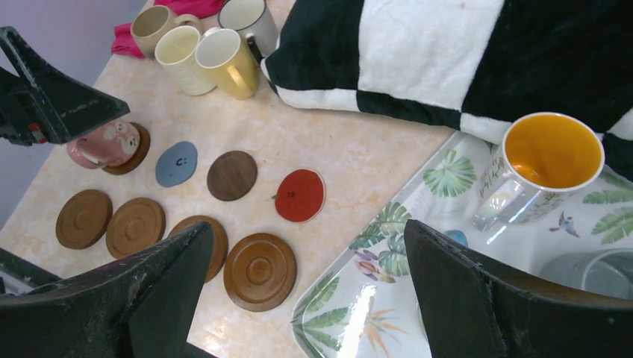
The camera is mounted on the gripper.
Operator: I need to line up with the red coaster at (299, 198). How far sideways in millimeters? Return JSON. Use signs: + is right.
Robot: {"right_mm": -21}
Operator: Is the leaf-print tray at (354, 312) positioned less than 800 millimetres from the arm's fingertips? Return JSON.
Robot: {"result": true}
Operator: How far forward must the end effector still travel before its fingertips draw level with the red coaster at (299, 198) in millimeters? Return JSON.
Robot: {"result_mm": 220}
